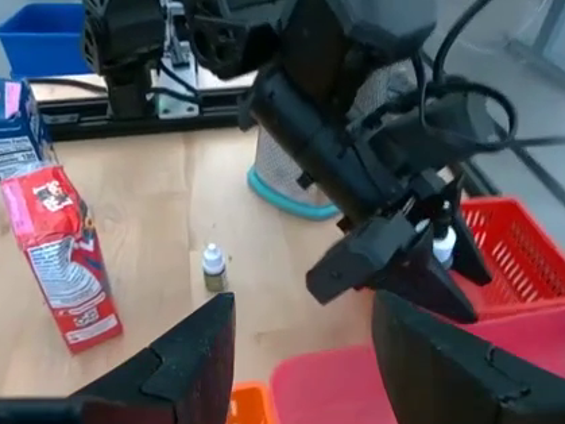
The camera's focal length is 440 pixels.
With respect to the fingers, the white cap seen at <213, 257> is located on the left.
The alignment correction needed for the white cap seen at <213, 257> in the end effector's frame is 4.9 centimeters left and 8.6 centimeters down.
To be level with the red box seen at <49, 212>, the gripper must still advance 16.3 centimeters.
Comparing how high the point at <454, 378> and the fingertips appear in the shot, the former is lower.
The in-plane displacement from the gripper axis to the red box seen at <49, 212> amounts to 14.3 centimeters left and 2.8 centimeters down.
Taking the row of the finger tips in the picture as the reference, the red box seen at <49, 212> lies above it.
